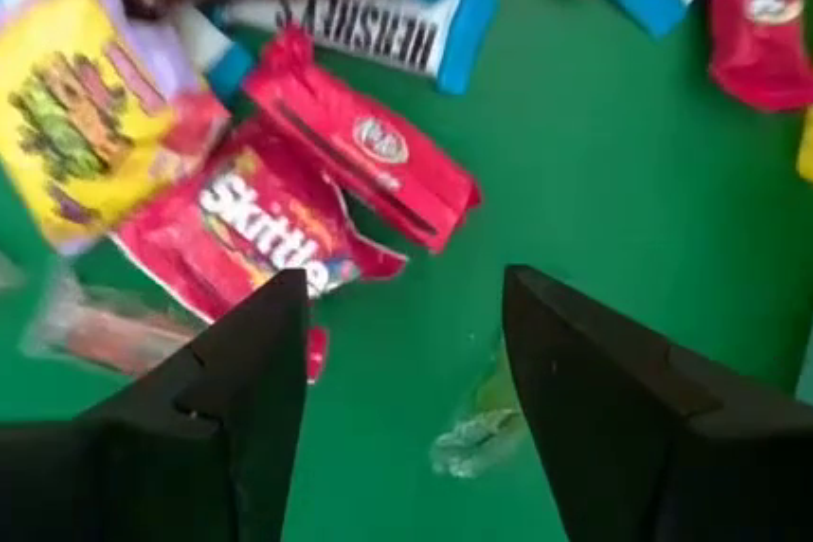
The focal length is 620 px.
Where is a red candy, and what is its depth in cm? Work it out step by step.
Position in the image: (376, 154)
Endpoints: (261, 57), (459, 225)
Apparent size = sqrt((459 - 261)^2 + (225 - 57)^2) = 260 px
Actual size ≈ 8.2 cm
Depth = focal length * actual size / apparent size = 620 * 8.2 / 260 = 19.6 cm
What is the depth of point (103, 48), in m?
0.191
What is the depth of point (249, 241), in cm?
19.3
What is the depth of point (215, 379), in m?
0.067
